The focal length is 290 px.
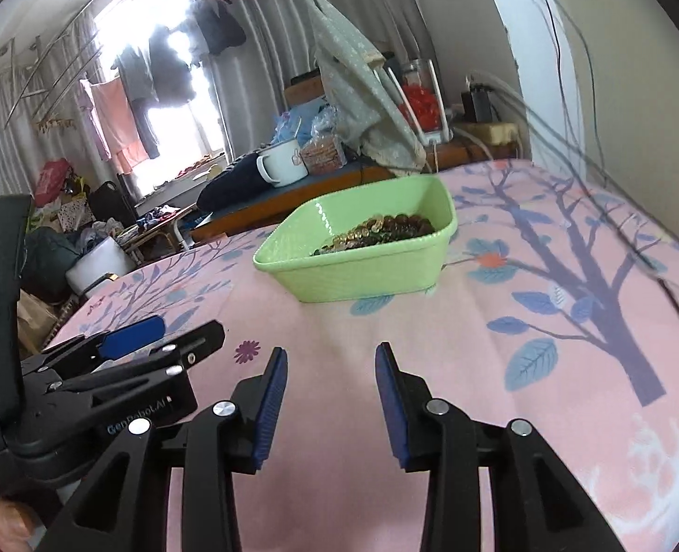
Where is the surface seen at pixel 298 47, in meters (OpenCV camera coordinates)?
(-0.234, -1.380, 1.317)

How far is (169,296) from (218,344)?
0.296 metres

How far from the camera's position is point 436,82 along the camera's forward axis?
420mm

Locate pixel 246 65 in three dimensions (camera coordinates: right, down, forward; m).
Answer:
(-0.524, -1.228, 1.274)

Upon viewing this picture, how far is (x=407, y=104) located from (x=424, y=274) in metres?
0.400

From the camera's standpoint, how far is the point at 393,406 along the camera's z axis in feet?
0.277

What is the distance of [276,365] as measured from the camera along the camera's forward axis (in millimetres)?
104

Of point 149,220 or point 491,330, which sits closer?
point 491,330

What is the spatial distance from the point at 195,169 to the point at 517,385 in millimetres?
2128

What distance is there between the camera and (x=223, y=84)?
1.334 m

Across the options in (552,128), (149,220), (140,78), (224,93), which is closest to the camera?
(552,128)

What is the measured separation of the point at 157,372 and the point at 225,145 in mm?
1838

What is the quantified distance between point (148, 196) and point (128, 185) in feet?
0.671

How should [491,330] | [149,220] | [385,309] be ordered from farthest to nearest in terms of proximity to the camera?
[149,220] > [385,309] > [491,330]

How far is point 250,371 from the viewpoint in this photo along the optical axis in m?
0.203

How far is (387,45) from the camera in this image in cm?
109.6

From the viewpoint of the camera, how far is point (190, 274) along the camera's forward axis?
435mm

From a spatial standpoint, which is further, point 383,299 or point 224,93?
point 224,93

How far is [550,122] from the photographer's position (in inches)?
13.82

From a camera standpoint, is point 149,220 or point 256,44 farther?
point 149,220

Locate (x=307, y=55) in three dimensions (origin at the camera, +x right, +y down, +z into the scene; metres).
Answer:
(-0.175, -1.324, 1.345)

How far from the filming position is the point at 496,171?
0.402 meters

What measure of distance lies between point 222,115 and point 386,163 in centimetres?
145.6
